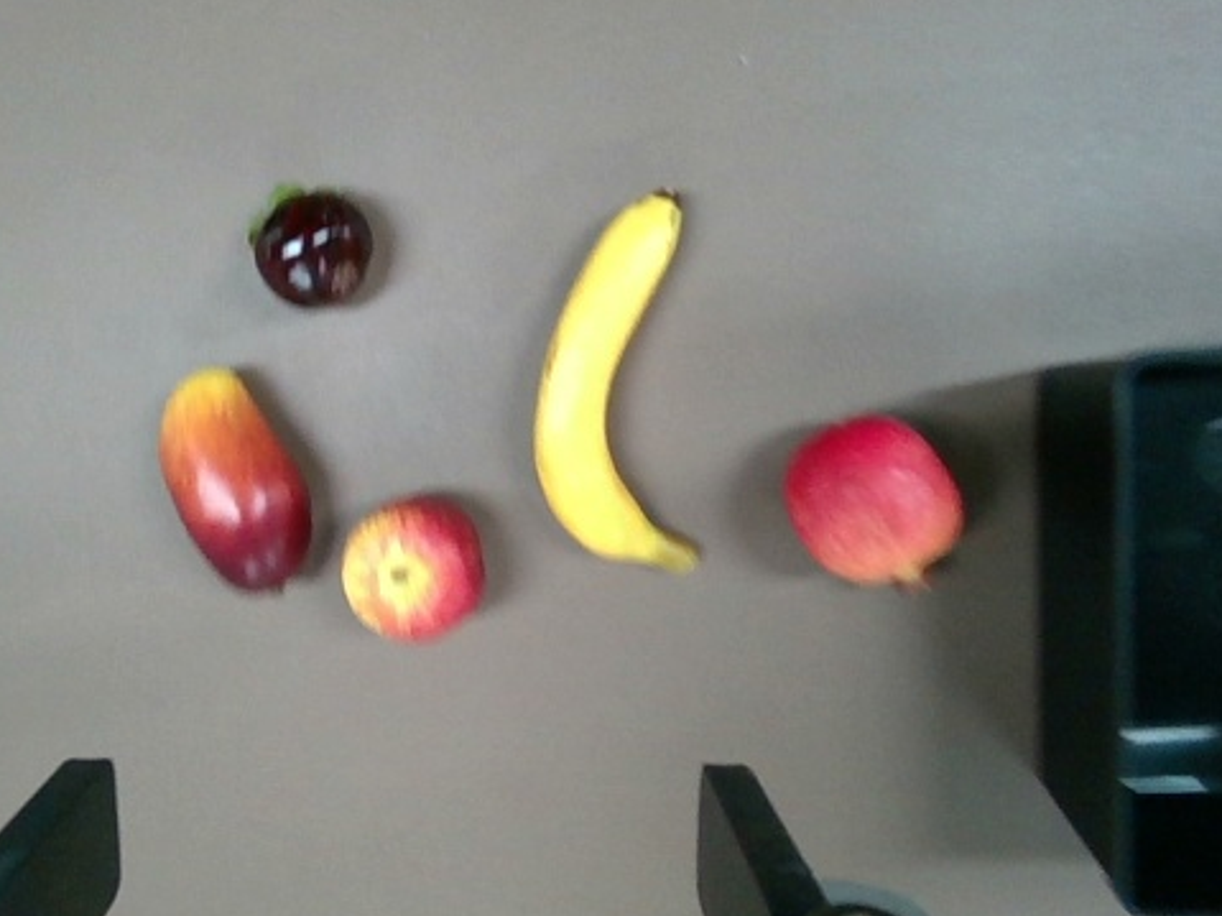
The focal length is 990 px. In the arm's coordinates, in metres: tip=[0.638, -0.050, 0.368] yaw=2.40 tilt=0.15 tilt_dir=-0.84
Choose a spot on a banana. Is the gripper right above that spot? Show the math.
Banana: at (582, 488)
Going straight down, the gripper lands at: (551, 513)
Error right in the image ≈ 0.015 m
Error up in the image ≈ 0.014 m
Image right, in the arm's axes = (cos(yaw), sin(yaw)) = (cos(2.40), sin(2.40)) = (-0.737, 0.675)
Image up, in the arm's axes = (-sin(yaw), cos(yaw)) = (-0.675, -0.737)
Move = error right · image right + error up · image up = 0.015 · (-0.737, 0.675) + 0.014 · (-0.675, -0.737) = (-0.021, 0.000) m
Goal = tip + move = (0.638, -0.050) + (-0.021, 0.000) = (0.617, -0.050) m
Distance to move = √((-0.021)² + 0.000²) = 0.021 m
Lined up (within 0.02 m)? 0.021 ≥ 0.02, so no
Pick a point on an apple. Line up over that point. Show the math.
Apple: at (414, 560)
Going straight down, the gripper lands at: (551, 513)
Error right in the image ≈ -0.066 m
Error up in the image ≈ -0.018 m
Image right, in the arm's axes = (cos(yaw), sin(yaw)) = (cos(2.40), sin(2.40)) = (-0.737, 0.675)
Image up, in the arm's axes = (-sin(yaw), cos(yaw)) = (-0.675, -0.737)
Move = error right · image right + error up · image up = -0.066 · (-0.737, 0.675) + (-0.018) · (-0.675, -0.737) = (0.061, -0.031) m
Goal = tip + move = (0.638, -0.050) + (0.061, -0.031) = (0.699, -0.081) m
Distance to move = √(0.061² + (-0.031)²) = 0.068 m
Lined up before moving (within 0.02 m)? 0.068 ≥ 0.02, so no
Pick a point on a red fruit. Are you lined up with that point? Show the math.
Red fruit: at (873, 501)
Going straight down, the gripper lands at: (551, 513)
Error right in the image ≈ 0.147 m
Error up in the image ≈ 0.011 m
Image right, in the arm's axes = (cos(yaw), sin(yaw)) = (cos(2.40), sin(2.40)) = (-0.737, 0.675)
Image up, in the arm's axes = (-sin(yaw), cos(yaw)) = (-0.675, -0.737)
Move = error right · image right + error up · image up = 0.147 · (-0.737, 0.675) + 0.011 · (-0.675, -0.737) = (-0.116, 0.091) m
Goal = tip + move = (0.638, -0.050) + (-0.116, 0.091) = (0.522, 0.041) m
Distance to move = √((-0.116)² + 0.091²) = 0.147 m
Lined up (within 0.02 m)? 0.147 ≥ 0.02, so no
